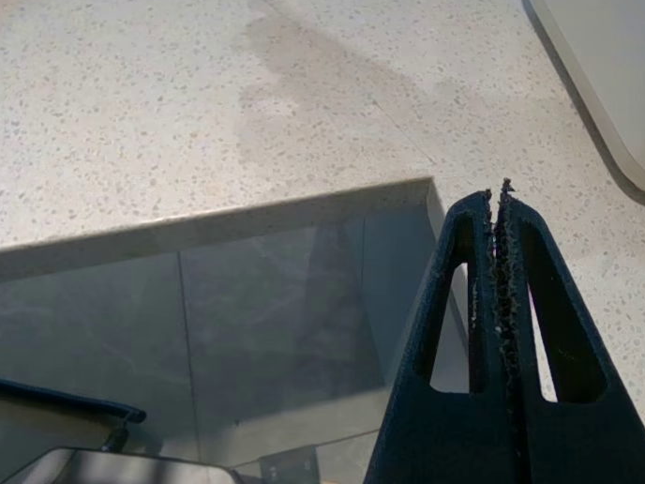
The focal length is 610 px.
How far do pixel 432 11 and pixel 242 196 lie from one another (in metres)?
0.202

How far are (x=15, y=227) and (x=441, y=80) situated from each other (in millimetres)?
275

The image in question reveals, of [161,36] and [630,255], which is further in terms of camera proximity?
[161,36]

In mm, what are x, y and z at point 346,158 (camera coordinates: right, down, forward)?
(16, -51, 380)

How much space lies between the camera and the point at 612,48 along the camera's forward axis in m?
0.348

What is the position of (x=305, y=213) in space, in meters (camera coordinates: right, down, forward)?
(-0.009, -0.018, 0.382)

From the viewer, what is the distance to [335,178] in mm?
374

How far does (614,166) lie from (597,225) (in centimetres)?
4.6

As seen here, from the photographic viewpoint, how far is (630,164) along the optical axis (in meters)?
0.343

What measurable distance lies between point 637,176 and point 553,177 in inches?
2.01

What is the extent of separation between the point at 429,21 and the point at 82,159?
25.2 cm

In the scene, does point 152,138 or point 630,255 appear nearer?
point 630,255

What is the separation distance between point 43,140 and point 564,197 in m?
0.330

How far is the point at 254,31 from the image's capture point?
1.489 feet

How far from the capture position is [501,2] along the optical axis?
1.433 ft

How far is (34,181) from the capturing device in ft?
1.328

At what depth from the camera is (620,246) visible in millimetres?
319

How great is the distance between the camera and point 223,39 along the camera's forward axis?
45.3 centimetres

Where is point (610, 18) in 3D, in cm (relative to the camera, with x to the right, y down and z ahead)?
(17.4, -13.7, 34.2)

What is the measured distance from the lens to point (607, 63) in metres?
0.356
